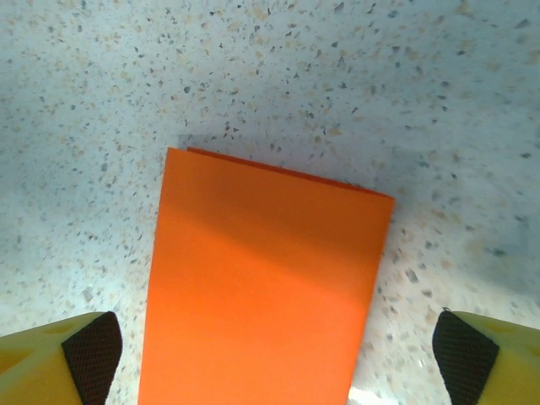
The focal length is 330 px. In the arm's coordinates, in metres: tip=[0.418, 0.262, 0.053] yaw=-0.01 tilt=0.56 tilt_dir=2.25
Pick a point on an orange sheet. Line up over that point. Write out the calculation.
Orange sheet: at (261, 288)
Where the gripper would land: (308, 294)
Offset right in the image: about -0.019 m
Offset up in the image: about 0.000 m
Image right, in the arm's axes = (cos(yaw), sin(yaw)) = (cos(-0.01), sin(-0.01)) = (1.000, -0.010)
Image up, in the arm's axes = (-sin(yaw), cos(yaw)) = (0.010, 1.000)
Move = offset right * image right + offset up * image up = -0.019 * (1.000, -0.010) + 0.000 * (0.010, 1.000) = (-0.019, 0.000) m
New position = tip + move = (0.418, 0.262) + (-0.019, 0.000) = (0.399, 0.262) m
Length of the move = sqrt((-0.019)^2 + 0.000^2) = 0.019 m
Lined up already (within 0.02 m)? 0.019 < 0.02, so yes
